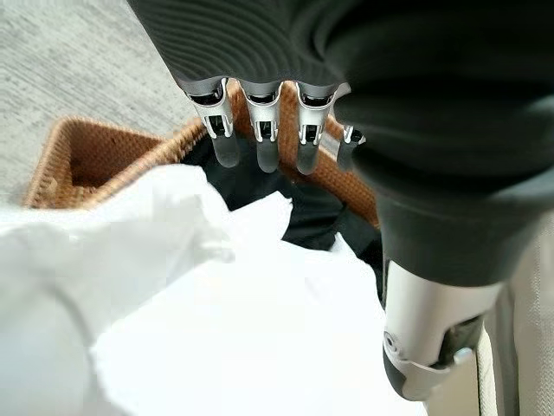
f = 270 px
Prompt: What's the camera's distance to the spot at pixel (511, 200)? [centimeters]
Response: 5.0 cm.

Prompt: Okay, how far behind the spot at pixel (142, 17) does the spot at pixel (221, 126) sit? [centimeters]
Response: 8.0 cm.

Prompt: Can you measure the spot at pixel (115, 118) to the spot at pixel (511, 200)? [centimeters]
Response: 56.4 cm.

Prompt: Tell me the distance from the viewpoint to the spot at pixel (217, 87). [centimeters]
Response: 12.0 cm.

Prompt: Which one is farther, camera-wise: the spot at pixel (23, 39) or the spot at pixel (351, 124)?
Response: The spot at pixel (23, 39).

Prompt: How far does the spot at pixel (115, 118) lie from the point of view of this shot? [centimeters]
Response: 47.0 cm.

